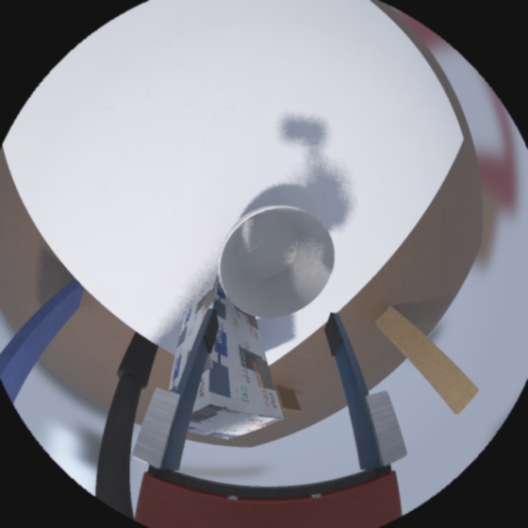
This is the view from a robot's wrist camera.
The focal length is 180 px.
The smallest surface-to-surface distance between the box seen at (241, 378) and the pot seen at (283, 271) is 0.8 in.
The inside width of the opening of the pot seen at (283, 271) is 5.0 in.
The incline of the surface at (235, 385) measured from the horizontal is 90°.
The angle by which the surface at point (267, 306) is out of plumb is 5°.
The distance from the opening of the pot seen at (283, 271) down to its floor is 3.1 in.
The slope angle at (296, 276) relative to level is 74°.
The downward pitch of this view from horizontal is 65°.
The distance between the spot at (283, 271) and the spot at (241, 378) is 6.9 in.
